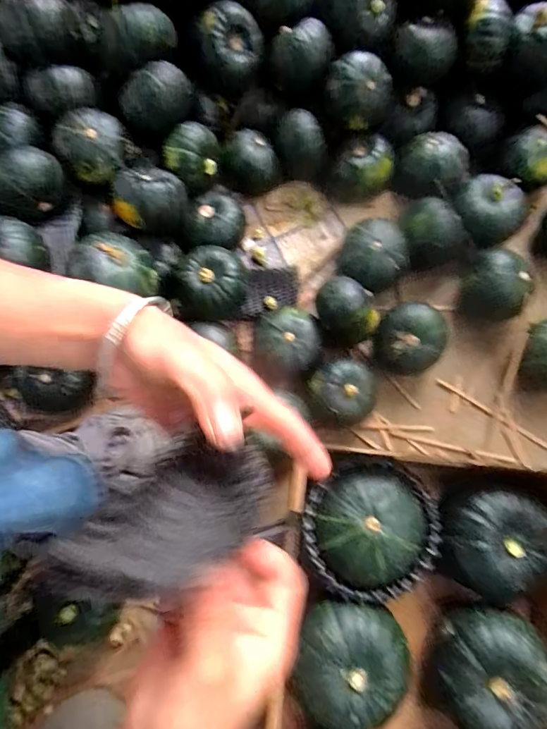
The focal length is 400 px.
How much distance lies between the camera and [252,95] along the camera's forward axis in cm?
55.7

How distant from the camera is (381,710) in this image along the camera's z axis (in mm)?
309

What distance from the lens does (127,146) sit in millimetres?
522

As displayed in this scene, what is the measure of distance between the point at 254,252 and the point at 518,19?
1.457 ft

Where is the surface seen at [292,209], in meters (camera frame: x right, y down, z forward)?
(0.028, -0.228, 0.593)

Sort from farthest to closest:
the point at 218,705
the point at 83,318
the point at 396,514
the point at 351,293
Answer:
1. the point at 351,293
2. the point at 396,514
3. the point at 83,318
4. the point at 218,705

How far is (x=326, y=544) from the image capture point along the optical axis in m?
0.337

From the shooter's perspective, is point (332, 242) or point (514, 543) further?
point (332, 242)

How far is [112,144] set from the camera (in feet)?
1.656

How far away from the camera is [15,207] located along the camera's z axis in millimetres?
476

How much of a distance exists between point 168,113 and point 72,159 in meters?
0.133

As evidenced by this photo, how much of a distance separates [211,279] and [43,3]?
1.182 ft

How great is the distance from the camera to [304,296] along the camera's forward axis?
57.0cm

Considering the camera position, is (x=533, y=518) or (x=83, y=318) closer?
(x=83, y=318)

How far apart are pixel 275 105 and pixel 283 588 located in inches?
23.54

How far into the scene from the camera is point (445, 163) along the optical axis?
53.7 centimetres

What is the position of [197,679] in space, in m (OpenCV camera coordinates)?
(-0.037, 0.156, 0.199)

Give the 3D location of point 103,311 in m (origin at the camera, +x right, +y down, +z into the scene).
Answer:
(-0.100, -0.031, 0.235)

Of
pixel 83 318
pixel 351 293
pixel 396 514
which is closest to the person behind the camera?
pixel 83 318

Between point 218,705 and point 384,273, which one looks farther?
point 384,273

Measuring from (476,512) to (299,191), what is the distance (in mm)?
471

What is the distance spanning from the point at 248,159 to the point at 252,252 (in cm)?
12.3

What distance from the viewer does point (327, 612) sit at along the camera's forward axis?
33.3 centimetres
